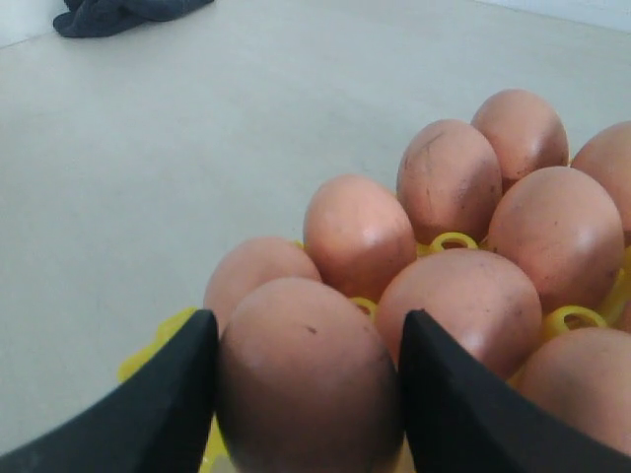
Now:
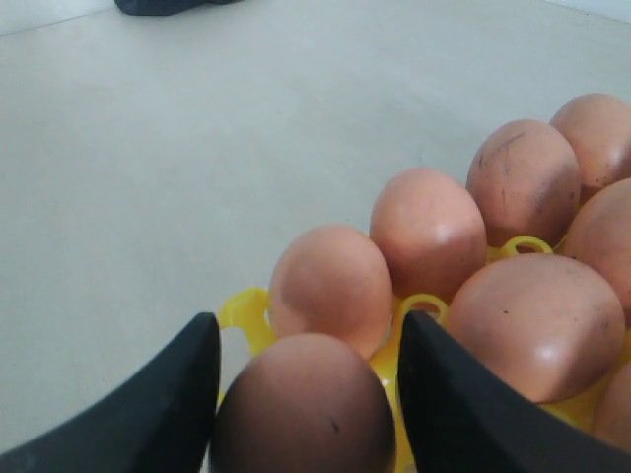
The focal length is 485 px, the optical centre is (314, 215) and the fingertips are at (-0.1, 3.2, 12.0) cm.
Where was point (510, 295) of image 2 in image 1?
[427, 291]
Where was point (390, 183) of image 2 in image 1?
[318, 191]
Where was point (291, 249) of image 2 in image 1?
[222, 264]
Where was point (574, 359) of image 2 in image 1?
[487, 348]
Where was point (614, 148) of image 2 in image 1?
[531, 140]
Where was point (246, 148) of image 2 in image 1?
[190, 165]
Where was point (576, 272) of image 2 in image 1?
[489, 264]
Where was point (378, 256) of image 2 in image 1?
[307, 263]
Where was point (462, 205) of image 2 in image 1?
[387, 208]
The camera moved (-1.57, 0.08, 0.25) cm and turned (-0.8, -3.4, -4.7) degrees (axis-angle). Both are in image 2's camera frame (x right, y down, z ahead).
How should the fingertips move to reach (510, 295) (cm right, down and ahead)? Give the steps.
Match in image 1: (427, 291)
Lens distortion: small
Without the rotation = (427, 291) rotated by (0.8, 3.4, 4.7) degrees = (451, 295)
Parallax in x = 451 - 510 = -59 px
Pixels from centre = 451 - 314 = 137 px
Depth = (focal length × move right - pixels from centre × move ahead) / parallax = (485 × (-1.57) - 137 × 0.25) / (-59) = (-761.45 - 34.25) / (-59) = -795.7 / (-59) = 13.5 cm
Right of the camera = (x - centre x) × depth / focal length = (510 - 314) × 13.5 / 485 = 5.5 cm
Down from the camera = (y - centre y) × depth / focal length = (295 - 215) × 13.5 / 485 = 2.2 cm
Offset = (right, down, depth) - fingertips = (5.5, 2.2, 13.5) - (-0.1, 3.2, 12.0) = (5.6, -1.0, 1.5) cm
Between the fingers? no
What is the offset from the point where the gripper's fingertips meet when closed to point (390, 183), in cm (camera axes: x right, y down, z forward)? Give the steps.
Match in image 1: (318, 191)
Lens distortion: small
Without the rotation = (318, 191) rotated by (0.8, 3.4, 4.7) degrees = (349, 186)
Parallax in x = 349 - 390 = -41 px
Pixels from centre = 349 - 314 = 35 px
Depth = (focal length × move right - pixels from centre × move ahead) / parallax = (485 × (-1.57) - 35 × 0.25) / (-41) = (-761.45 - 8.75) / (-41) = -770.2 / (-41) = 18.8 cm
Right of the camera = (x - centre x) × depth / focal length = (390 - 314) × 18.8 / 485 = 2.9 cm
Down from the camera = (y - centre y) × depth / focal length = (183 - 215) × 18.8 / 485 = -1.2 cm
Offset = (right, down, depth) - fingertips = (2.9, -1.2, 18.8) - (-0.1, 3.2, 12.0) = (3.0, -4.4, 6.8) cm
Between the fingers? no
